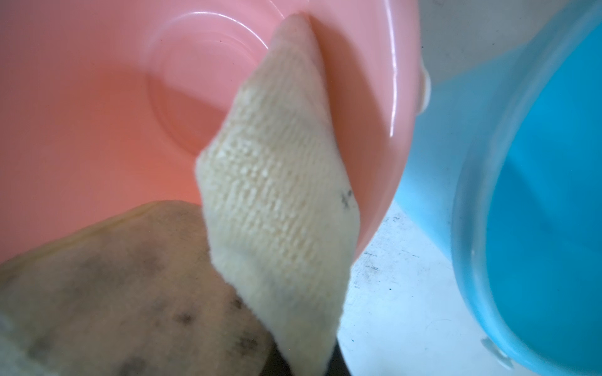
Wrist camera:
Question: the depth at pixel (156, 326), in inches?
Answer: Somewhere near 3.1 in.

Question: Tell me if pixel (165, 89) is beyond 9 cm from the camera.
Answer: yes

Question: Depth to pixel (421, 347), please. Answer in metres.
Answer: About 0.353 m.

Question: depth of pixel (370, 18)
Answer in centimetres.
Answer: It's 6.6 cm away.

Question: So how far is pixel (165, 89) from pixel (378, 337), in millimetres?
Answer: That's roughly 424 mm.

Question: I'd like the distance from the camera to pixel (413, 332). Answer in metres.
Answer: Its depth is about 0.346 m.

